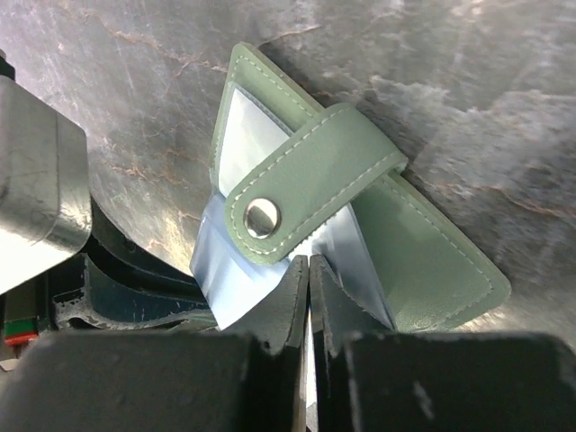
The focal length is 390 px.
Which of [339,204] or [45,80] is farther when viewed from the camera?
[45,80]

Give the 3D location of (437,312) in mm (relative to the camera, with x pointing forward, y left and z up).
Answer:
(110, -43, -28)

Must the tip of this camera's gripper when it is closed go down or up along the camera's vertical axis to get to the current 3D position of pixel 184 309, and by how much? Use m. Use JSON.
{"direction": "down", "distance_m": 0.028}

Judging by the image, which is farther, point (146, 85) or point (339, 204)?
point (146, 85)

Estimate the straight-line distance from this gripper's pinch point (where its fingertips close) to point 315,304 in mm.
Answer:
54

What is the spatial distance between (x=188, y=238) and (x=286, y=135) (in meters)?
0.152

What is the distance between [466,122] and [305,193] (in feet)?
0.143

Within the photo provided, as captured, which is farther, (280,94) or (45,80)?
(45,80)

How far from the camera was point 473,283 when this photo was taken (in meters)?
0.099

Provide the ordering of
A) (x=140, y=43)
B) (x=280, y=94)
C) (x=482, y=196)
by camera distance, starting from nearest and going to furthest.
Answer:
1. (x=482, y=196)
2. (x=280, y=94)
3. (x=140, y=43)

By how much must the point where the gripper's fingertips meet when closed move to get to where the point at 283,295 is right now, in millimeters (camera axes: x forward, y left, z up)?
(-48, 10, -3)

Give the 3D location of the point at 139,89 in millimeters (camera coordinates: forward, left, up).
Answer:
(193, 72, 61)

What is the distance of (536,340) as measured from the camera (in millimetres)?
32

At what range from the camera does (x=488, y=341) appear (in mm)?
32

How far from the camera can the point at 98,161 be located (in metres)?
0.306

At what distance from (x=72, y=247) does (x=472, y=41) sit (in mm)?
100

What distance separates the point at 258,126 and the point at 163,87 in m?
0.073

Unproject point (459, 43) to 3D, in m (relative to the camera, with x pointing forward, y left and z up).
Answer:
(0.077, -0.035, 0.035)

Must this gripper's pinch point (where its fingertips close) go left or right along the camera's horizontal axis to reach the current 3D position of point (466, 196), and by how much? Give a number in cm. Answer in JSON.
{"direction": "right", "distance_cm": 3.5}

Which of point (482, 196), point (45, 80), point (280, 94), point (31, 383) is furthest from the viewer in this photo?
point (45, 80)

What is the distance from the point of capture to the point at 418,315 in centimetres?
11.4

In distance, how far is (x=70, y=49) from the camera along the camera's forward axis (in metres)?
0.231

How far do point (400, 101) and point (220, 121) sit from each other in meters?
0.070

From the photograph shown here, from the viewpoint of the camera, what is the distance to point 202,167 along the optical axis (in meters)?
0.186

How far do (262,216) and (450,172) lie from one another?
0.053 meters

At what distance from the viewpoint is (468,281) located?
10.0 cm

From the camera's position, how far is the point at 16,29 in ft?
0.930
